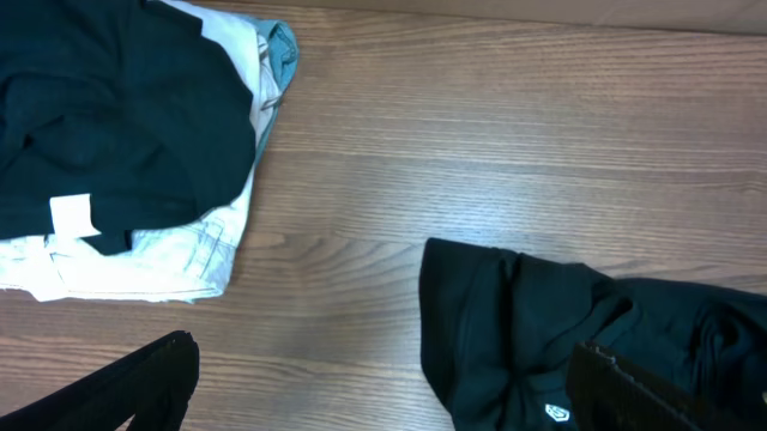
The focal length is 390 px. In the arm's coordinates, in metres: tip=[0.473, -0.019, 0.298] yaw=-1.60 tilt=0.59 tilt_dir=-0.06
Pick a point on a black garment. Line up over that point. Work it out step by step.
Black garment: at (512, 305)
Where the gripper would land: (376, 288)
Offset right in the image ≈ 0.121 m
Offset up in the image ≈ -0.011 m
Image right, in the arm's axes = (cos(yaw), sin(yaw)) = (cos(-1.60), sin(-1.60)) = (-0.029, -1.000)
Image up, in the arm's axes = (-sin(yaw), cos(yaw)) = (1.000, -0.029)
Move = offset right × image right + offset up × image up = 0.121 × (-0.029, -1.000) + (-0.011) × (1.000, -0.029) = (-0.015, -0.121) m
Target = tip + move = (0.473, -0.019) + (-0.015, -0.121) = (0.458, -0.140) m
Distance to move = √((-0.015)² + (-0.121)²) = 0.122 m
Already lined up (within 0.02 m)? 0.122 ≥ 0.02, so no
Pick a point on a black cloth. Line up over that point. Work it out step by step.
Black cloth: at (126, 129)
Where the gripper would land: (376, 288)
Offset right in the image ≈ -0.195 m
Offset up in the image ≈ 0.123 m
Image right, in the arm's axes = (cos(yaw), sin(yaw)) = (cos(-1.60), sin(-1.60)) = (-0.029, -1.000)
Image up, in the arm's axes = (-sin(yaw), cos(yaw)) = (1.000, -0.029)
Move = offset right × image right + offset up × image up = -0.195 × (-0.029, -1.000) + 0.123 × (1.000, -0.029) = (0.129, 0.191) m
Target = tip + move = (0.473, -0.019) + (0.129, 0.191) = (0.602, 0.172) m
Distance to move = √(0.129² + 0.191²) = 0.230 m
Already lined up (within 0.02 m)? 0.230 ≥ 0.02, so no
